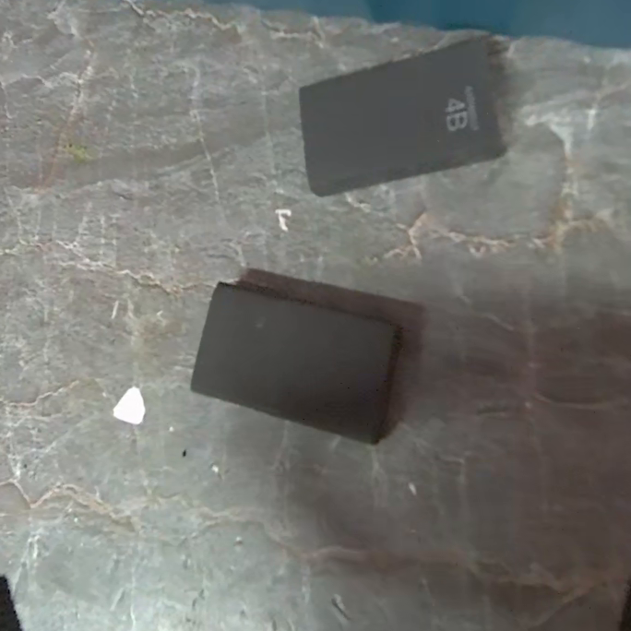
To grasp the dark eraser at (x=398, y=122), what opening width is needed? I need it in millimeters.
Roughly 25 millimeters.

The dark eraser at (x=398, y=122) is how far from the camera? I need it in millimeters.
Roughly 141 millimeters.

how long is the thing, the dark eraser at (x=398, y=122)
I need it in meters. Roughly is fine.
Roughly 0.04 meters.

